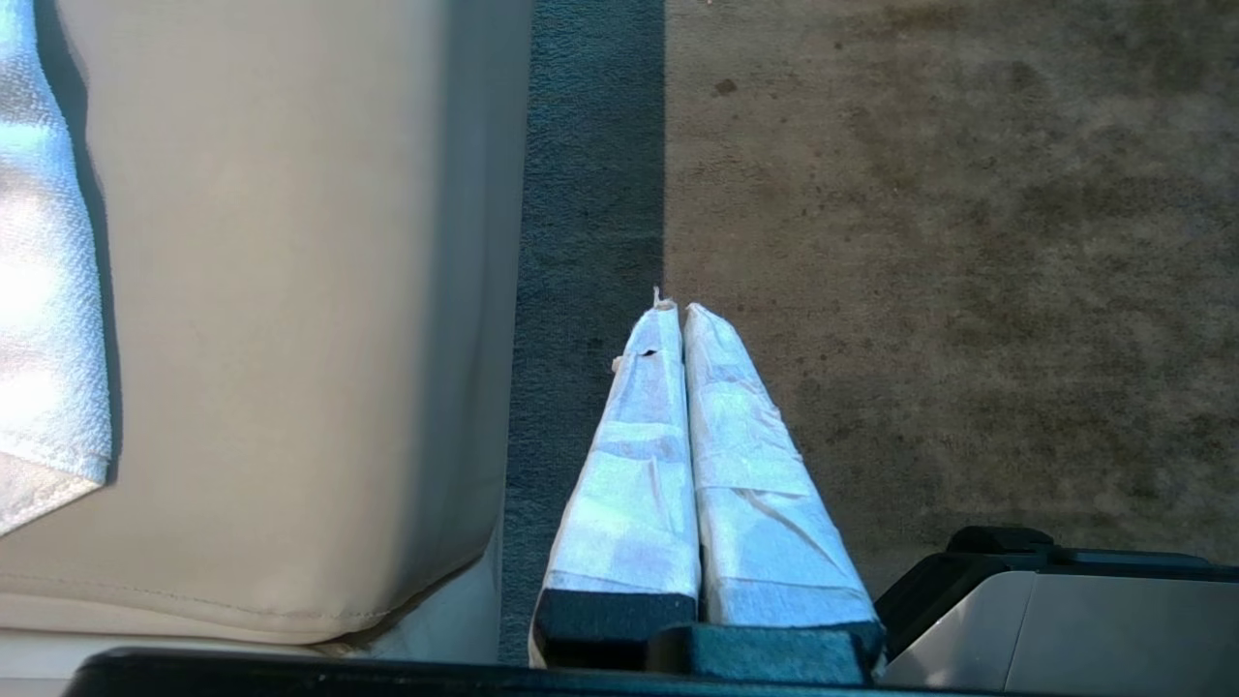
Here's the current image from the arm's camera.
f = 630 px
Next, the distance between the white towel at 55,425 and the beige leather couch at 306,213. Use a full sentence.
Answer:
distance from the white towel at 55,425 to the beige leather couch at 306,213 is roughly 115 mm
